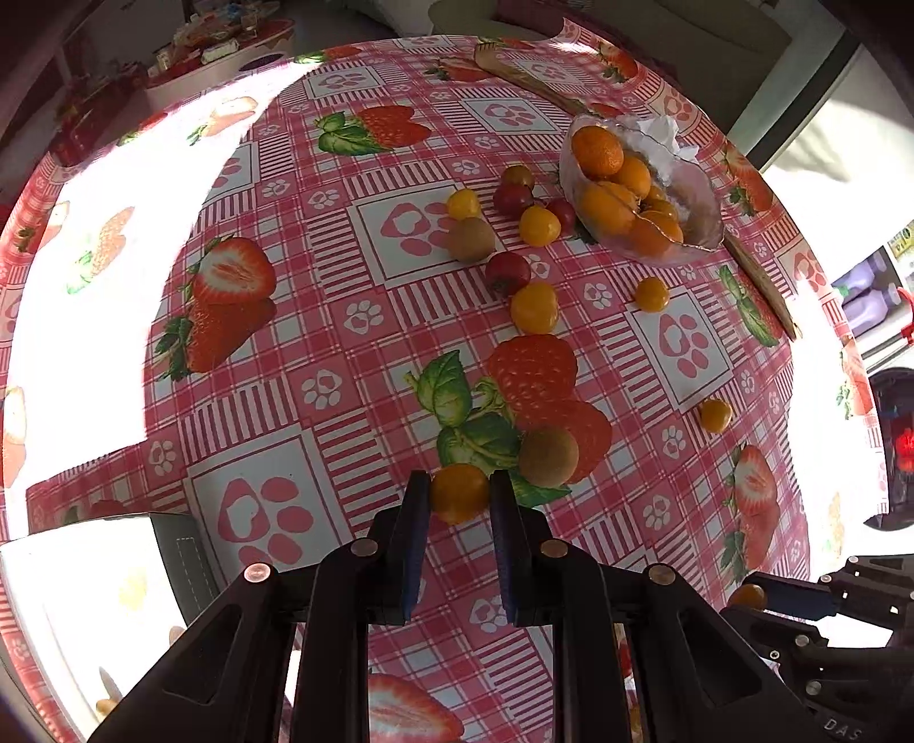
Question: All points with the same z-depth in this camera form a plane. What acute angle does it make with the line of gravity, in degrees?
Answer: 69

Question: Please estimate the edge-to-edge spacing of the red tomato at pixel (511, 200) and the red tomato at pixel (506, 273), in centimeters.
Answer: 4.1

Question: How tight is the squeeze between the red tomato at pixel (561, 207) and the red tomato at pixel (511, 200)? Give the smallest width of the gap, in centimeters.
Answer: 0.9

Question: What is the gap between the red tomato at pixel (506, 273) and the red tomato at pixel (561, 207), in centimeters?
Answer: 4.8

